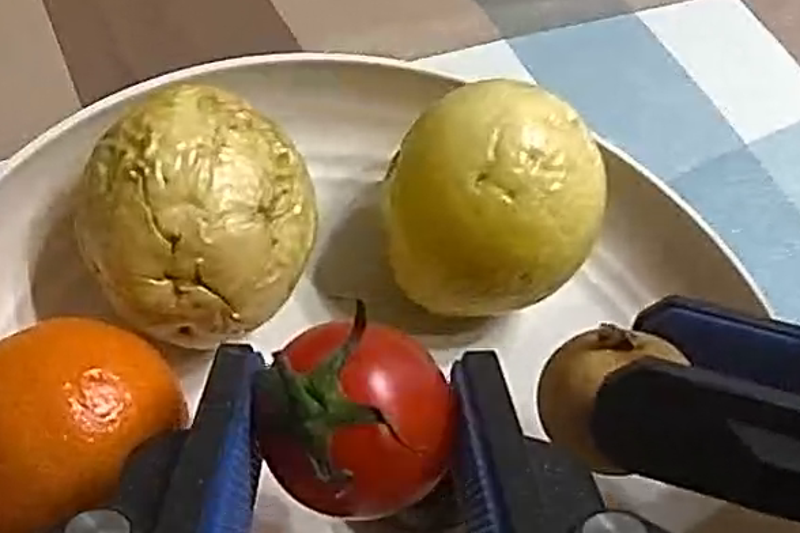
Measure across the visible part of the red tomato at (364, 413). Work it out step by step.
Actual size ≈ 2.9 cm
Edges: (280, 480), (432, 359)
Apparent size = sqrt((432 - 280)^2 + (480 - 359)^2) = 194 px
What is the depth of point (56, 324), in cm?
12.7
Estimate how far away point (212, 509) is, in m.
0.085
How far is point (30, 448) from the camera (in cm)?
11.2
